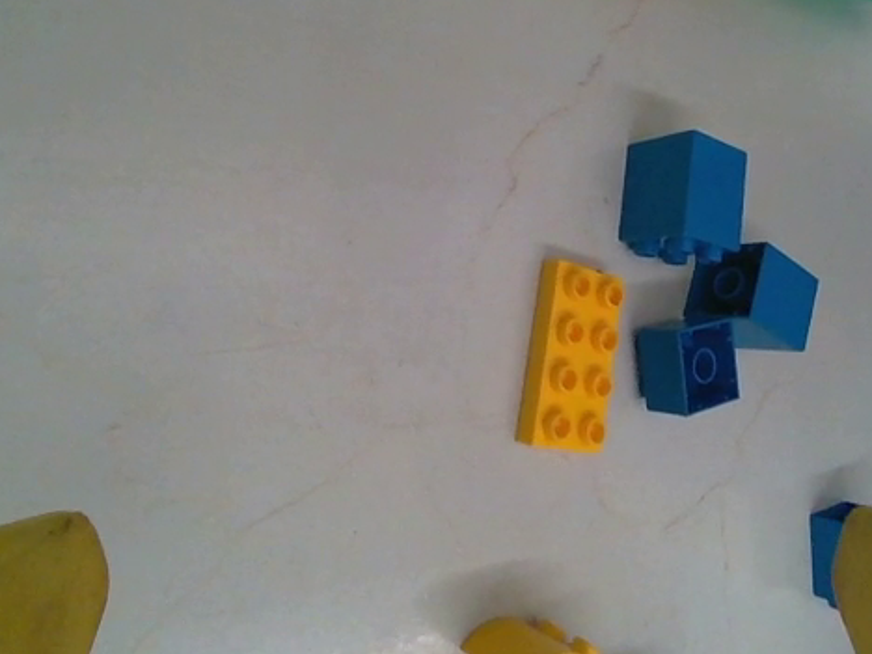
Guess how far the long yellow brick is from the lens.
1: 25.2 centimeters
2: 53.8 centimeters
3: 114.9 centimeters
1
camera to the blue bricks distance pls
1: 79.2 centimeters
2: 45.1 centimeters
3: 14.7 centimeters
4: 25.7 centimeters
4
